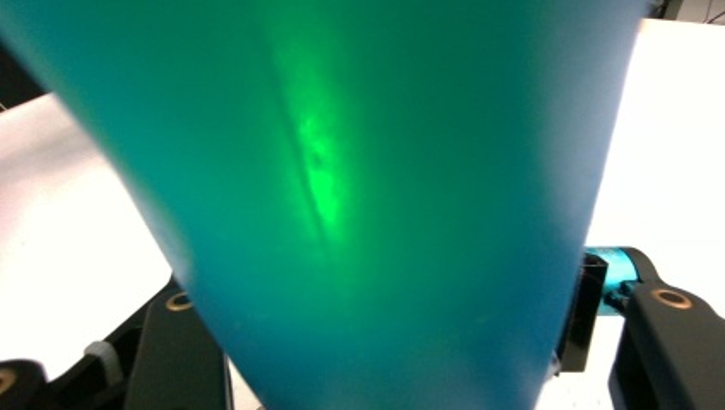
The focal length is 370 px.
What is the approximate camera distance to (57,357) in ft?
0.56

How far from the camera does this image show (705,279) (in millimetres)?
149

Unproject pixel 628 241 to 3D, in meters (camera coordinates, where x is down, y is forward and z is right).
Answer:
(0.017, 0.168, 0.121)

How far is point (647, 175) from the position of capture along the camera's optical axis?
195 millimetres

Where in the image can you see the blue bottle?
[342,212]

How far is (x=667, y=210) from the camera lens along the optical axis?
17.7 centimetres

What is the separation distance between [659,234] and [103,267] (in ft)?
0.94

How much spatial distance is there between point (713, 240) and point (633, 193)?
0.122 feet

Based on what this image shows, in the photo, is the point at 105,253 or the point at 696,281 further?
the point at 105,253

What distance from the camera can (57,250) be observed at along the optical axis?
226 millimetres

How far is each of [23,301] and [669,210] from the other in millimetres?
334

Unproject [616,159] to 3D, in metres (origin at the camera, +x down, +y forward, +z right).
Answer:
(-0.025, 0.207, 0.143)

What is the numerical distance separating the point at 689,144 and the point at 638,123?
0.03 meters

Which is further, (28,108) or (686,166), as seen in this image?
(28,108)

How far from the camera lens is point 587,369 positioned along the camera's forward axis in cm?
13.2

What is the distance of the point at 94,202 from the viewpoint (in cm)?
25.6

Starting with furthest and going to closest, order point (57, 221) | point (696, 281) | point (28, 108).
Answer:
point (28, 108), point (57, 221), point (696, 281)

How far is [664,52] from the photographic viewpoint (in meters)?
0.29
